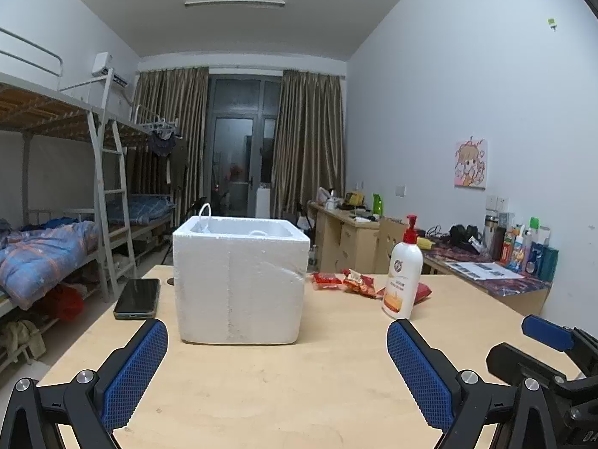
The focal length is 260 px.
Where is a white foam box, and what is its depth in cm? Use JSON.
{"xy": [240, 280], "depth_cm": 33.2}
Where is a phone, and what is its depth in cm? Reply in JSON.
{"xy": [138, 299], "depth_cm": 43.4}
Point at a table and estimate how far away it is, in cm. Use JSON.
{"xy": [275, 407], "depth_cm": 24.5}
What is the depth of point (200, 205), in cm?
276.5
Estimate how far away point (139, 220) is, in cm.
271.6
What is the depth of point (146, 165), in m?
3.51
